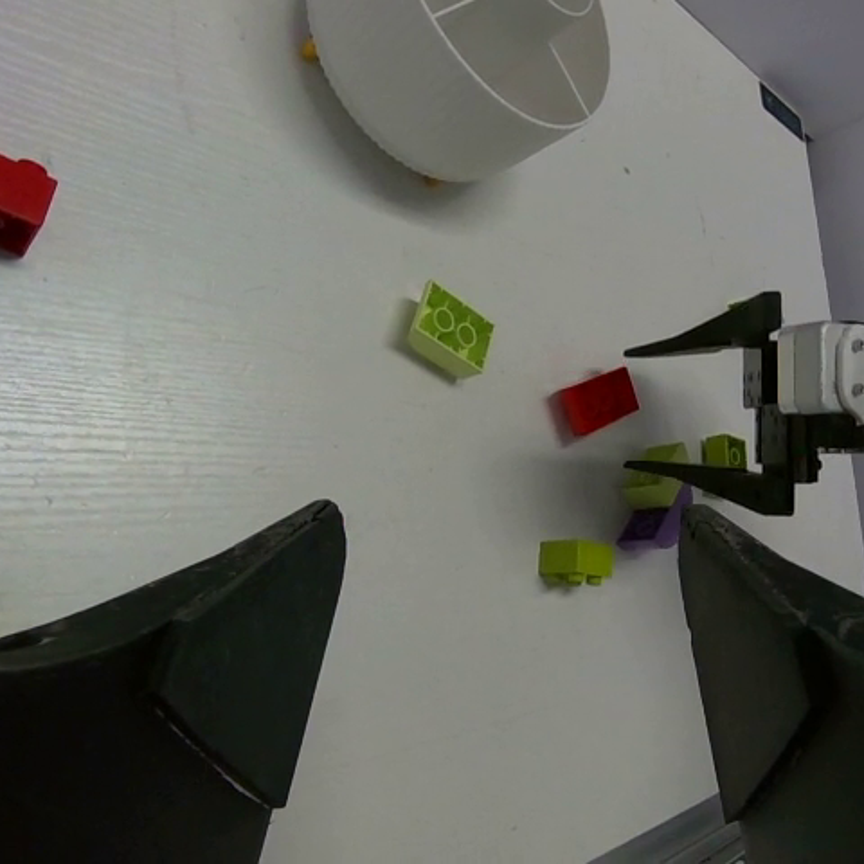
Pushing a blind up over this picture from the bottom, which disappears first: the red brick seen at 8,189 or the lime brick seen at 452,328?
the lime brick

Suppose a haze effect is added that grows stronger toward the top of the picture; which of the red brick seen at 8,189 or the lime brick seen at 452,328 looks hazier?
the red brick

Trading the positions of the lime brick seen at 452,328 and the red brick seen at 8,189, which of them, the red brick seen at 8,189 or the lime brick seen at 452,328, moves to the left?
the lime brick

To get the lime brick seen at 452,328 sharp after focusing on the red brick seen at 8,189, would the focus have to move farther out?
yes

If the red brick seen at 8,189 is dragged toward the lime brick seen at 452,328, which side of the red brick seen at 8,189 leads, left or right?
right

